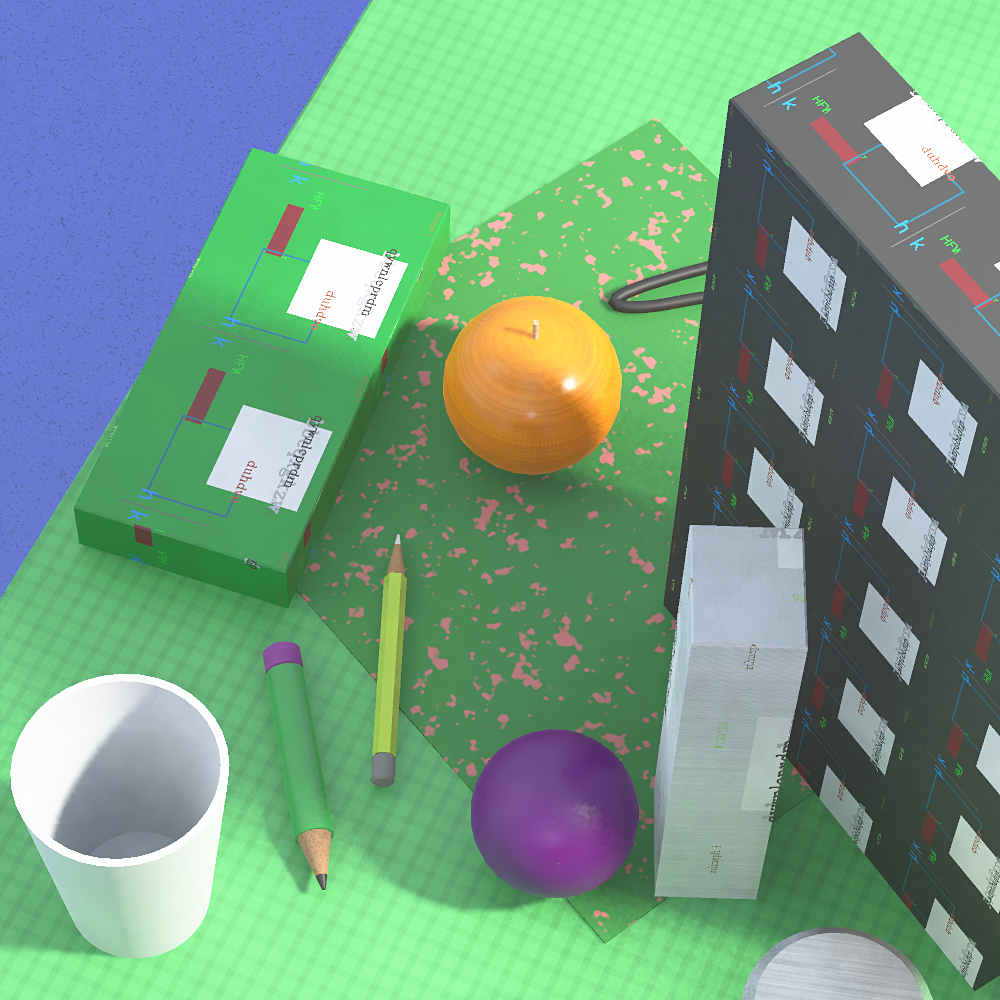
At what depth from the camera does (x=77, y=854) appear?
1.148 metres

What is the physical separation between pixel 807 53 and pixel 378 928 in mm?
476

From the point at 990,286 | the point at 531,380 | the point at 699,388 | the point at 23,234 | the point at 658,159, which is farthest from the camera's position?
the point at 23,234

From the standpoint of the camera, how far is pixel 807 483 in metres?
1.148

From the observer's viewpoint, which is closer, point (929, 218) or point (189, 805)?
point (929, 218)

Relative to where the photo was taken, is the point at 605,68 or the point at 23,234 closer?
the point at 605,68

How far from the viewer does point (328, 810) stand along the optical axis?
1261 mm

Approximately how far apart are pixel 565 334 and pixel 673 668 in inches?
7.40

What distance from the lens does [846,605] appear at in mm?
1169

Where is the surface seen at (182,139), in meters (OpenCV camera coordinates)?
(-0.258, -0.293, 2.661)

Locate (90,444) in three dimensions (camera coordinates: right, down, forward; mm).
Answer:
(-313, -42, 2498)

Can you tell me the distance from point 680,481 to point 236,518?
18.5 centimetres

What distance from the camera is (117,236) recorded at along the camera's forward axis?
260.6 cm

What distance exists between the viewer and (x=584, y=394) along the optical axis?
131.2 centimetres

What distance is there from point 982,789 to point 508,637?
0.798 feet

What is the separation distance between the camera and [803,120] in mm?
1053

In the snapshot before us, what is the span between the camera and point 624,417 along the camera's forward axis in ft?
4.512
